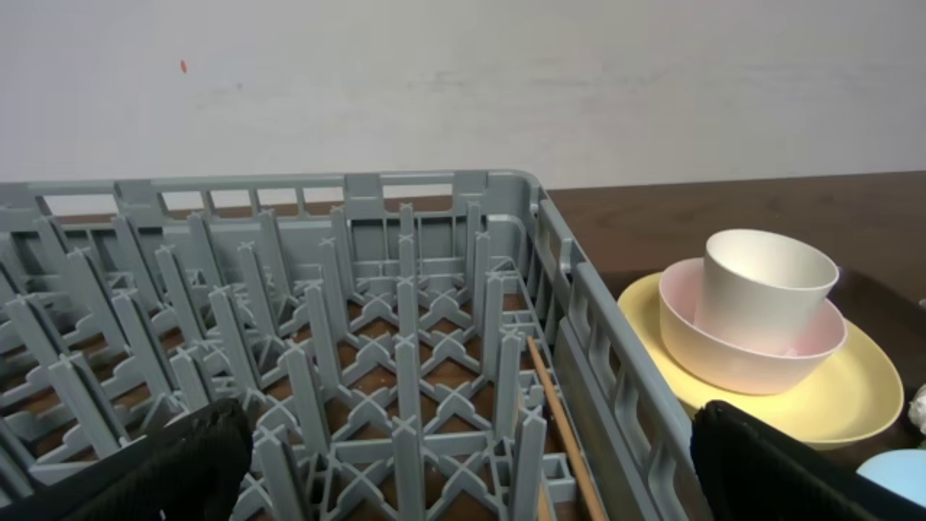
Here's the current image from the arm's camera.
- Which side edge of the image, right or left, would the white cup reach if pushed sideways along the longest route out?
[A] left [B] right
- A
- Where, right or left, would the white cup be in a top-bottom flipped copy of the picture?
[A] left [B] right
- B
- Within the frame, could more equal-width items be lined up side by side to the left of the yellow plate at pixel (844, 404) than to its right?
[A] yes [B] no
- A
